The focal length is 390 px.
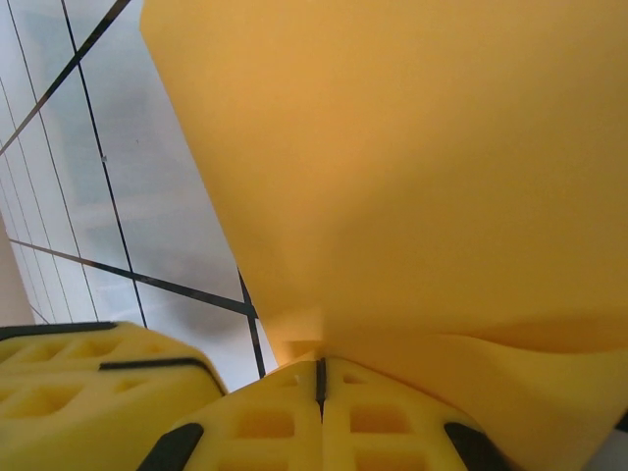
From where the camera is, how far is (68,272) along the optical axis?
0.302 metres

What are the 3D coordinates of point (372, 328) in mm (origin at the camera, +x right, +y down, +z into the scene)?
(12, 19, 81)

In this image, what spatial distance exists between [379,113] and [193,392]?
6.4 centimetres

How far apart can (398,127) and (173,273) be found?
114 mm

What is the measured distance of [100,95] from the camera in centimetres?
15.9

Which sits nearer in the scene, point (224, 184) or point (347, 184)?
point (347, 184)

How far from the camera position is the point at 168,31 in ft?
0.356

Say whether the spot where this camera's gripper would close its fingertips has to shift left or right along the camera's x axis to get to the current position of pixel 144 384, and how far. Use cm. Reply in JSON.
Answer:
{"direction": "left", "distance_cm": 3.5}

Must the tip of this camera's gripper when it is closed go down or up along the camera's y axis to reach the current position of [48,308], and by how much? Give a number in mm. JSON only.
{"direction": "down", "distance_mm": 44}

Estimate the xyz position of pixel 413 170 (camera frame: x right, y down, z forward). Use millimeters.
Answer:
(17, -12, 66)

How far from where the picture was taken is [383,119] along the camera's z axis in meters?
0.067

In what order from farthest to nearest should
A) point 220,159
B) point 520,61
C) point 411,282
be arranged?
point 220,159 → point 411,282 → point 520,61

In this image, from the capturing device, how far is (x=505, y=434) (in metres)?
0.061

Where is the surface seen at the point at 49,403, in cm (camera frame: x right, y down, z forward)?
(-5.2, 3.2, 7.5)

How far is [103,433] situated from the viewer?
6.6cm

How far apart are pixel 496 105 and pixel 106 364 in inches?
3.44

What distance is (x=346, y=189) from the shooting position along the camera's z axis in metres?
0.077

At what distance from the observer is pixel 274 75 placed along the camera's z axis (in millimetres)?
83

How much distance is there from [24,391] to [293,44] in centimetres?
8.6

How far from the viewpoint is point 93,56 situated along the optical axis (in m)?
0.154

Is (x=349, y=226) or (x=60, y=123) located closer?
(x=349, y=226)

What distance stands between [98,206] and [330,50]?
0.568 feet

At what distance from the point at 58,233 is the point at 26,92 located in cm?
10.0

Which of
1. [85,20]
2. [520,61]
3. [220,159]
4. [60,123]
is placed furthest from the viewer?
[60,123]

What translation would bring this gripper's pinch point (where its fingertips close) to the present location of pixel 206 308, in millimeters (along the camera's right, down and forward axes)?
(-40, -10, 44)

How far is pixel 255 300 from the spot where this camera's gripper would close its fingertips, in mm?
31

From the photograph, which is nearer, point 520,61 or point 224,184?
point 520,61
